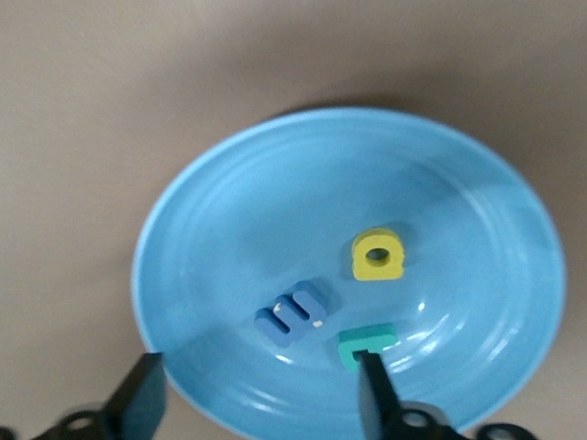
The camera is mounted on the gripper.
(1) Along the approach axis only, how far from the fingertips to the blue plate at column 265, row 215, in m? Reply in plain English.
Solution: The blue plate at column 265, row 215 is 0.056 m ahead.
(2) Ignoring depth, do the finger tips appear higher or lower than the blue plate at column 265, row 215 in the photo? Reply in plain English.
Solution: In the photo, the finger tips appear lower than the blue plate at column 265, row 215.
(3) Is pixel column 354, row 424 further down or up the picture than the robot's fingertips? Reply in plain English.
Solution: Pixel column 354, row 424 is further down in the picture.
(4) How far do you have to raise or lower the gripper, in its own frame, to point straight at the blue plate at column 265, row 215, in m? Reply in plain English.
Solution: Go 0.051 m up.
